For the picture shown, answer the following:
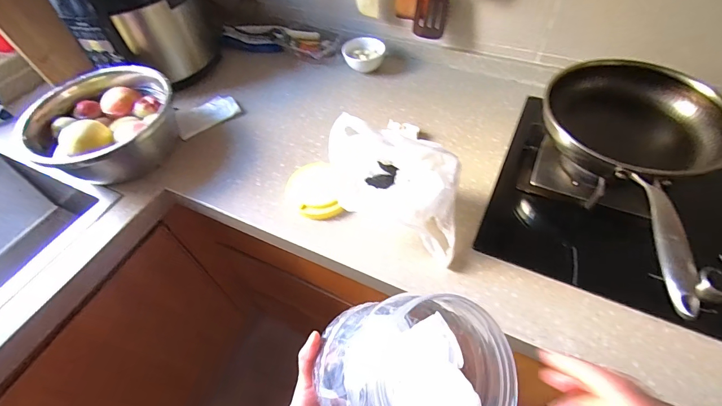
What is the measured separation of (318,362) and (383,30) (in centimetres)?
80.8

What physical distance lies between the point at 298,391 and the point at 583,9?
857 millimetres

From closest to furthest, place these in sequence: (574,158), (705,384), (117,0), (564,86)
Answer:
(705,384)
(574,158)
(564,86)
(117,0)

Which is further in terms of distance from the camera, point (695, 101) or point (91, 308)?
point (91, 308)

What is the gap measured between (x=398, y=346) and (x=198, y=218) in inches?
26.75

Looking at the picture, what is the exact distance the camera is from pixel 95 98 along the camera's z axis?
772 millimetres

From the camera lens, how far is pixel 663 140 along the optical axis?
614mm

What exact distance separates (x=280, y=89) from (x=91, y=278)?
545 mm

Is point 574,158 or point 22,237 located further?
point 22,237

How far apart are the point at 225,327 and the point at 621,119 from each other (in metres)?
1.095

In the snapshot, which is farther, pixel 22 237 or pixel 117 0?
pixel 22 237

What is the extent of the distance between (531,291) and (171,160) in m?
0.708

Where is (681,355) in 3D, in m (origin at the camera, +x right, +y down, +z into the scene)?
(0.420, 0.200, 0.476)

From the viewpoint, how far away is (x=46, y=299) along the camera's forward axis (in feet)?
1.912

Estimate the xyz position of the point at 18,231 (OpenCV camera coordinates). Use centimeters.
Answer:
(-84.1, 7.0, 89.2)

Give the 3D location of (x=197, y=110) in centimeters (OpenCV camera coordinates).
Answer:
(-36.7, -20.8, 81.4)

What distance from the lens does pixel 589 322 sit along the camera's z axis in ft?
1.669

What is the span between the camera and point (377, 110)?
0.802 metres

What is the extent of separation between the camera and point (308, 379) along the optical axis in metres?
0.372

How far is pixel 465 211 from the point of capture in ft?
2.064

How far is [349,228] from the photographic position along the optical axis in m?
0.633

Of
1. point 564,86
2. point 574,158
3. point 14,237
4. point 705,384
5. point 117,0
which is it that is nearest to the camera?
point 705,384

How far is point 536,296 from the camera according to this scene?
1.759 feet
